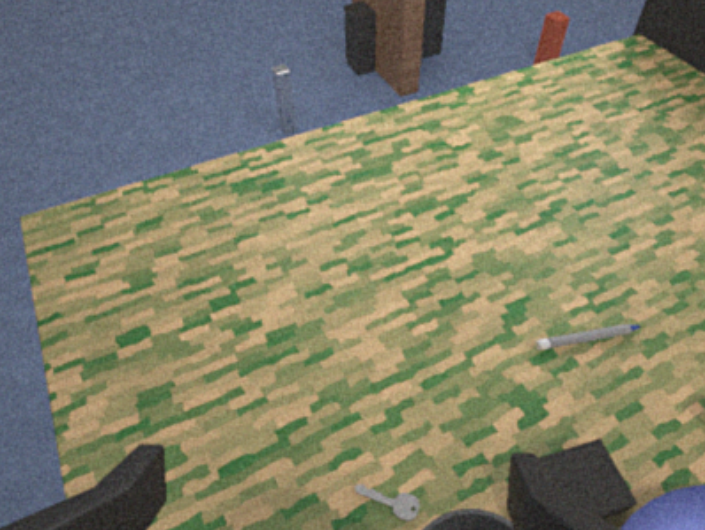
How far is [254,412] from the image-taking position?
0.481 m

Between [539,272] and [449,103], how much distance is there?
12.69 inches

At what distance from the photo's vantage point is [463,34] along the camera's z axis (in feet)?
8.654

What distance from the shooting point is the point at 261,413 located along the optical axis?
48.0 centimetres

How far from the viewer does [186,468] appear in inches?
17.75

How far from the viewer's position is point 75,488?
44.4 cm

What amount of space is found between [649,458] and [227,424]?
1.188 feet

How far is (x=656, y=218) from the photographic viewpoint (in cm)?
62.2

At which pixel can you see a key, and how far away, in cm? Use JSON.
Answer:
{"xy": [397, 504], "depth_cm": 42.3}

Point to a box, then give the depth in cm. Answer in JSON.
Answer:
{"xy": [590, 479], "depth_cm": 41.1}

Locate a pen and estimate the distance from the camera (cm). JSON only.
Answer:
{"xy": [585, 335], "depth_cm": 51.0}

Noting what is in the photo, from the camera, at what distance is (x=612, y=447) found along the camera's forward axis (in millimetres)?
448

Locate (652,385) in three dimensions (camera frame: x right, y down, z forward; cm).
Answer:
(27.9, 11.2, 48.4)

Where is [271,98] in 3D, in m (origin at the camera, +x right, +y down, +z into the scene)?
(-0.334, -0.698, 2.308)

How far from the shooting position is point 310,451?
0.456 m

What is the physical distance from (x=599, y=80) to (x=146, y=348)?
2.418ft
